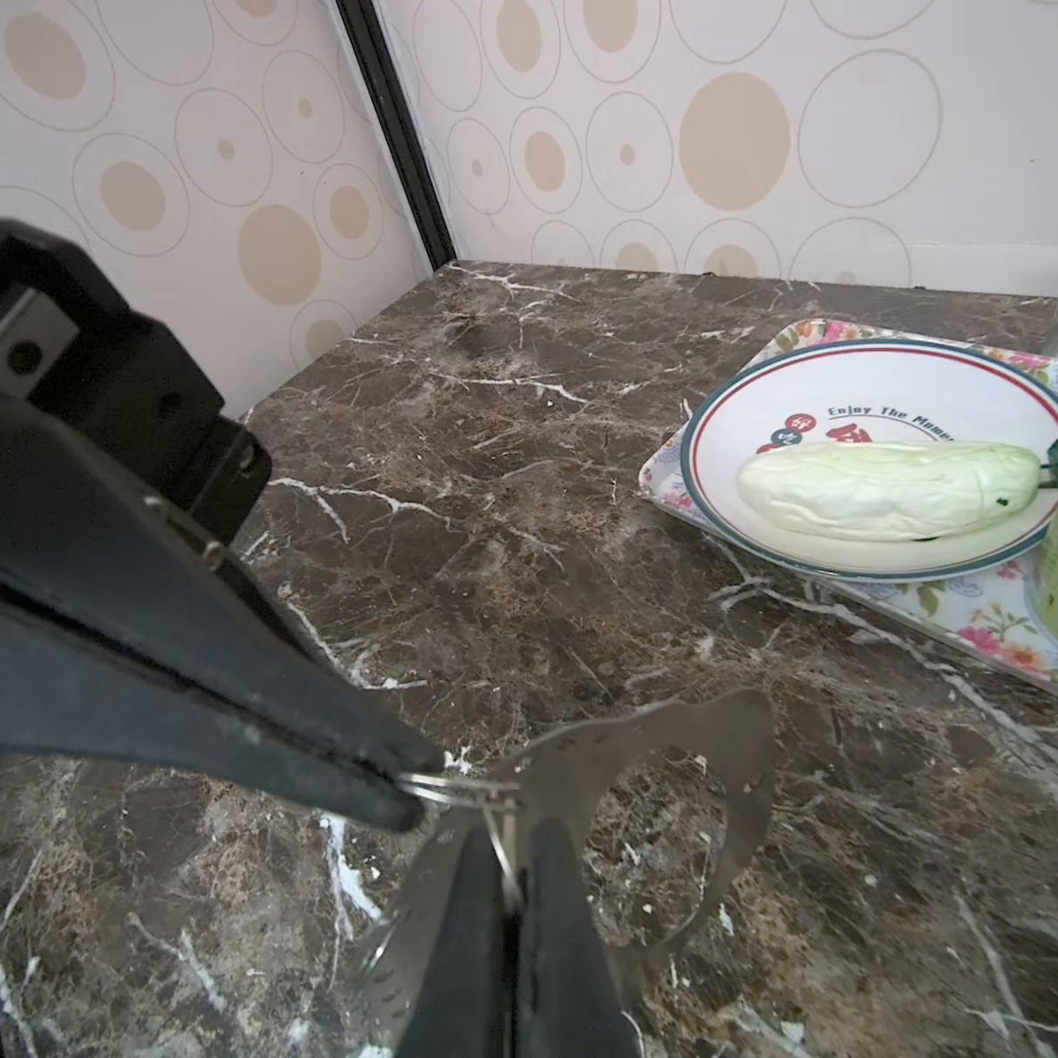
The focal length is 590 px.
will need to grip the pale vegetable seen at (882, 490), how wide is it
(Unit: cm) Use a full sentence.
The pale vegetable seen at (882, 490) has a width of 4.6 centimetres.
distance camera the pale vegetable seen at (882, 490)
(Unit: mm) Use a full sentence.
The pale vegetable seen at (882, 490) has a depth from the camera of 286 millimetres.
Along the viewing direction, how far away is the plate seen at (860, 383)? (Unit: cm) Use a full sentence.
Looking through the camera, the plate seen at (860, 383) is about 39.1 centimetres away.
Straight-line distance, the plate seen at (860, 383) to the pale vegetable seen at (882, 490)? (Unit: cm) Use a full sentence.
The distance of the plate seen at (860, 383) from the pale vegetable seen at (882, 490) is about 13.7 centimetres.
